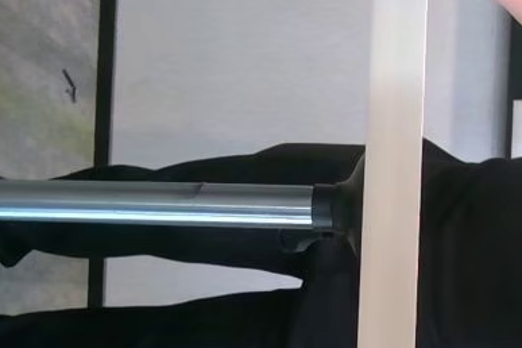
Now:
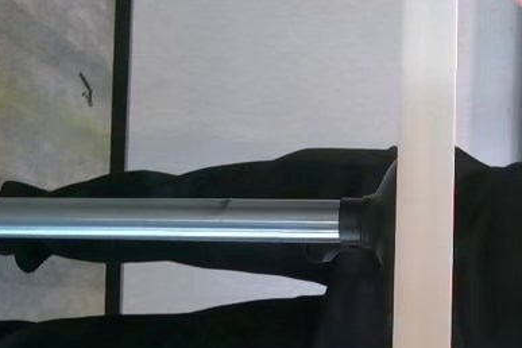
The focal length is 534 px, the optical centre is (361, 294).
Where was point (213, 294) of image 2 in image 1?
[193, 289]
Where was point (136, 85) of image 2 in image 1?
[121, 83]
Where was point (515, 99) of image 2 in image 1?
[496, 100]
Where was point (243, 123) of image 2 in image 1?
[227, 121]
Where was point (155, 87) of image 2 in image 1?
[140, 84]
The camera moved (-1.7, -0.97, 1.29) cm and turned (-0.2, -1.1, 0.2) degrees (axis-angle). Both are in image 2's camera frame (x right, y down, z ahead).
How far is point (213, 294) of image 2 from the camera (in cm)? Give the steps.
Match in image 1: (193, 289)
Lens distortion: small
With the camera's turn undone = (193, 289) rotated by (0.2, 1.1, -0.2) degrees = (204, 288)
Parallax in x = 204 - 213 = -9 px, too small to triangulate
Depth by eye ~ 127.5 cm
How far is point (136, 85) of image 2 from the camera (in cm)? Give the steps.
Match in image 1: (121, 83)
Lens distortion: small
With the camera's turn undone = (121, 83) rotated by (0.2, 1.1, -0.2) degrees = (132, 83)
Parallax in x = 132 - 136 = -4 px, too small to triangulate
Depth by eye ~ 129.6 cm
